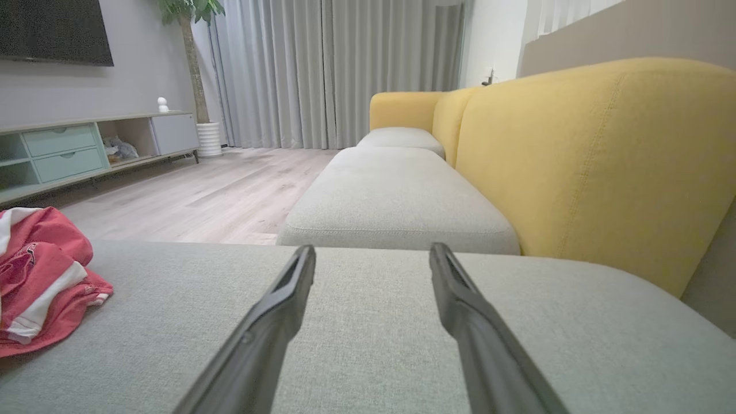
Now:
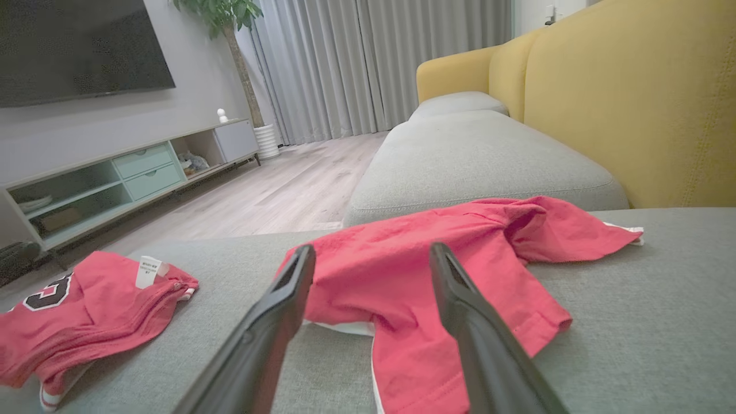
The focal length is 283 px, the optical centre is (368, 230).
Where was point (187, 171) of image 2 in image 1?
[112, 158]
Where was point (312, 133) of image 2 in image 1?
[261, 139]
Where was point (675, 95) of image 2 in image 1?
[556, 169]
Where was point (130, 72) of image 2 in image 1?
[63, 42]
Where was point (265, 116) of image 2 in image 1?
[212, 113]
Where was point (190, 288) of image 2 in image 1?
[102, 293]
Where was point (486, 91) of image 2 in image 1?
[430, 131]
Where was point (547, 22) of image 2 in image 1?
[484, 82]
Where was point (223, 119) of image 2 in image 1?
[163, 109]
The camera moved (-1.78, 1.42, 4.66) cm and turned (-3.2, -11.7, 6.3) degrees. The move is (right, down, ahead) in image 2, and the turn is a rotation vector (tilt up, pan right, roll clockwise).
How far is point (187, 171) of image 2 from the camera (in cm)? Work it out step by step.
Match in image 1: (112, 158)
Lens distortion: too large to triangulate
Depth by eye ≈ 232.2 cm
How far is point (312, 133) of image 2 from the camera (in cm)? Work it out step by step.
Match in image 1: (261, 139)
Lens distortion: small
With the camera's turn undone = (261, 139) rotated by (3.2, 11.7, -6.3) degrees = (312, 136)
Disparity in y = 136 − 133 = 3 px, too small to triangulate
Depth by eye ≈ 378.4 cm
